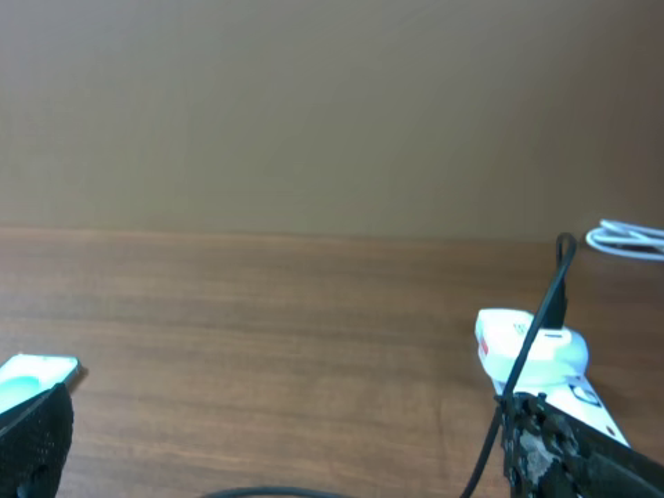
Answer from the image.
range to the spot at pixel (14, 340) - 40 centimeters
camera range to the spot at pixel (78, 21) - 53 centimeters
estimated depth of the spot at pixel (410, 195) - 61 centimeters
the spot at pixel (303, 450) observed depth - 31 centimeters
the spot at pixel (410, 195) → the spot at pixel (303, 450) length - 39 centimeters
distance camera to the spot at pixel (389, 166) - 60 centimeters
